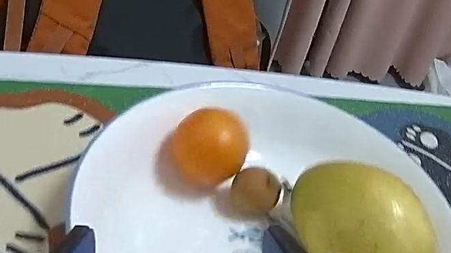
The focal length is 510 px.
Question: If something is placed just right of the yellow pear in the picture, is it on the side of the yellow pear that faces the small brown fruit located at (255, 189)?
Answer: no

Question: Which direction, as seen by the camera, would carry the yellow pear away from the small brown fruit located at (255, 189) rather than toward it: right or left?
Answer: right

Question: When the white plate located at (131, 207) is dragged toward the photo's centre, which side of it trails, right or left?
Answer: left

